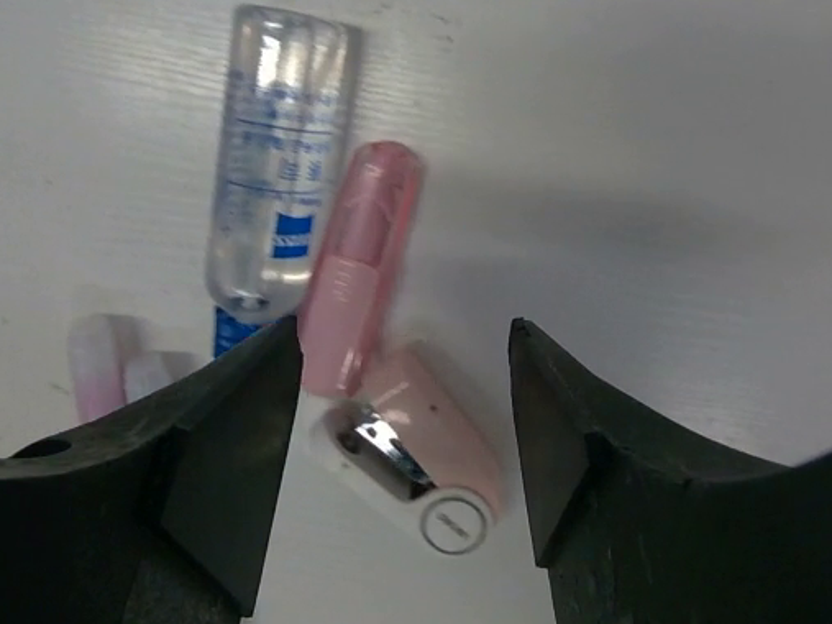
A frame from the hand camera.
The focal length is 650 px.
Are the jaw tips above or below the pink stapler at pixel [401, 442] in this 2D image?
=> above
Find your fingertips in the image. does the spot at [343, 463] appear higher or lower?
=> lower
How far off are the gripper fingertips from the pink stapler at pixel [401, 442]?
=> 2.6 inches
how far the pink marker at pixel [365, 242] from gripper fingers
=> 2.2 inches
